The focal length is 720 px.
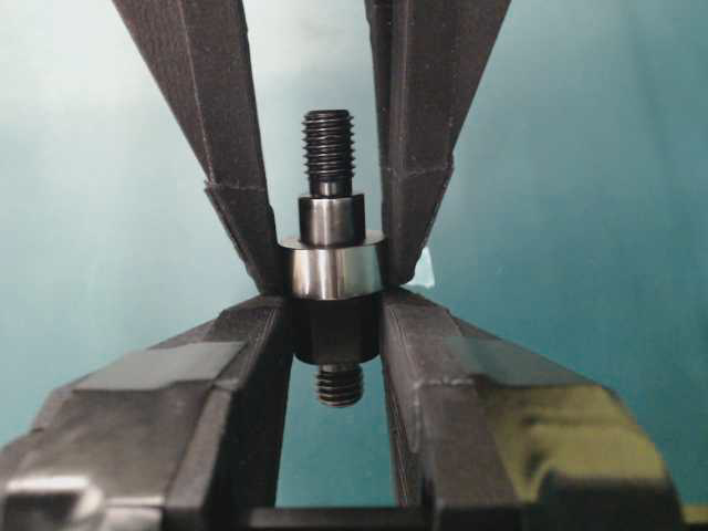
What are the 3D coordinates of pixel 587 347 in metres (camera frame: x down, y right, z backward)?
(0.021, 0.069, -0.207)

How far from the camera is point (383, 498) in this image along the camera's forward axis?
0.201 meters

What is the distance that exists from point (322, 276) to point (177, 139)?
12.7 centimetres

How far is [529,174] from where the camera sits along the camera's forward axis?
0.736 ft

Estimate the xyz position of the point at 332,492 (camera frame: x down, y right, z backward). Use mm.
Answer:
(61, -5, -203)

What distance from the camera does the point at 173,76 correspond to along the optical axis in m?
0.098

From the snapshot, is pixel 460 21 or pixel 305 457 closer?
pixel 460 21

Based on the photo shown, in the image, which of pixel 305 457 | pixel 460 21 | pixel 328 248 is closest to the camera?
pixel 460 21

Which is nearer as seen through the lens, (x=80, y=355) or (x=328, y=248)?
(x=328, y=248)

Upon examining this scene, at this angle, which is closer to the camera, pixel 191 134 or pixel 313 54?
pixel 191 134

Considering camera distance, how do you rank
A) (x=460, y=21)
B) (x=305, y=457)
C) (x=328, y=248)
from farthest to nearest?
(x=305, y=457)
(x=328, y=248)
(x=460, y=21)

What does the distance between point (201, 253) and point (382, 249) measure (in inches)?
4.03

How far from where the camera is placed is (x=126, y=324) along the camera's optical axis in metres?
0.228

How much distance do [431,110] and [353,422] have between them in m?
0.123

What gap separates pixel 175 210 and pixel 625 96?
0.150 m

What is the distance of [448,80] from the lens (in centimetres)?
10.4

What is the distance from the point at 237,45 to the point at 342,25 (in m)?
0.161

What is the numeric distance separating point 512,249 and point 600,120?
0.168ft

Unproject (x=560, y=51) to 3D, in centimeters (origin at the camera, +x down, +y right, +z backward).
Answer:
(-7.4, 6.9, -23.5)

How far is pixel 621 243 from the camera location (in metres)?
0.215

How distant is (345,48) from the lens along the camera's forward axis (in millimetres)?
245

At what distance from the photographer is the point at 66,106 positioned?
0.260 m

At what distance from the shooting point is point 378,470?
0.203 meters
